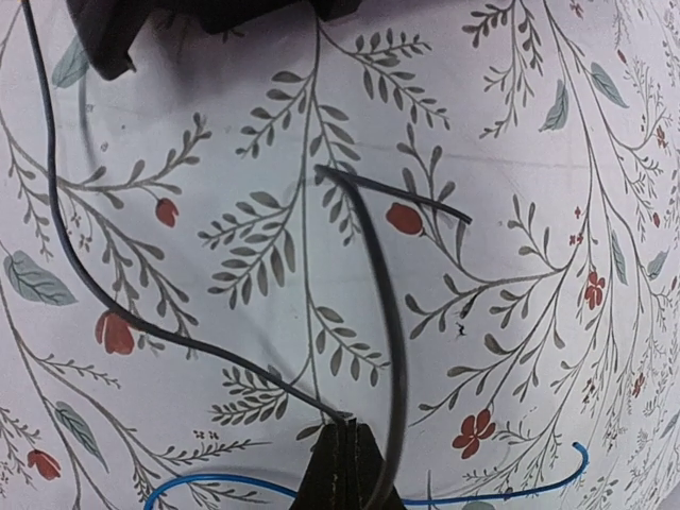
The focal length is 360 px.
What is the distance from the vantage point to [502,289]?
0.107 meters

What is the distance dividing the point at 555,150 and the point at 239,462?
14.4cm

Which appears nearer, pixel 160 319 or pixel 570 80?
pixel 160 319

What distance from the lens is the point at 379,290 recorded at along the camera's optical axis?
9.5 centimetres

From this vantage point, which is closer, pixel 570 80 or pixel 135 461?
pixel 135 461

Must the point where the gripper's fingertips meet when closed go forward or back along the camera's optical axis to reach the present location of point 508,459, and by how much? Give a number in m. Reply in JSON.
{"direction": "forward", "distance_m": 0.024}

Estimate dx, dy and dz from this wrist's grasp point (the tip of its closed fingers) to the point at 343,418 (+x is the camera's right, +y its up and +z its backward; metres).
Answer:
(-0.001, 0.005, -0.002)

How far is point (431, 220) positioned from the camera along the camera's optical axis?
0.320 ft

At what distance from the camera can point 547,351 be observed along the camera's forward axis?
117 mm

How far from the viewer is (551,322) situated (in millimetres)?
116

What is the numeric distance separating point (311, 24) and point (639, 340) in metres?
0.203

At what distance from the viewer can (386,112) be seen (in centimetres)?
9.1

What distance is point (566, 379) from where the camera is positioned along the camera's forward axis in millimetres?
123

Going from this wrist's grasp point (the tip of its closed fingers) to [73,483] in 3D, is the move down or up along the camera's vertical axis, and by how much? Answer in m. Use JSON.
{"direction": "down", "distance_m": 0.018}

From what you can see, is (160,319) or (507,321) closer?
(160,319)

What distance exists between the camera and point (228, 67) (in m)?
0.079

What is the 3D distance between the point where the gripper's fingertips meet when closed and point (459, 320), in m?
0.048

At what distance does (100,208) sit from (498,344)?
12.2 cm

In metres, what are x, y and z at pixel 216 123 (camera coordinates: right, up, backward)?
(-0.030, 0.031, -0.079)

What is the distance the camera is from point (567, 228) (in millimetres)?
114

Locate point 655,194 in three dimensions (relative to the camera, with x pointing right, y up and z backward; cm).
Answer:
(16.1, 2.9, -13.6)

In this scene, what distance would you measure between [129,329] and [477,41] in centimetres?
13.1

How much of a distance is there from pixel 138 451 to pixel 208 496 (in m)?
0.025

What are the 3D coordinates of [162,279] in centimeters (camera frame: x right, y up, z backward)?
(-4.3, -0.7, -7.9)

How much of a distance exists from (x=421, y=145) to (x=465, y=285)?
43mm
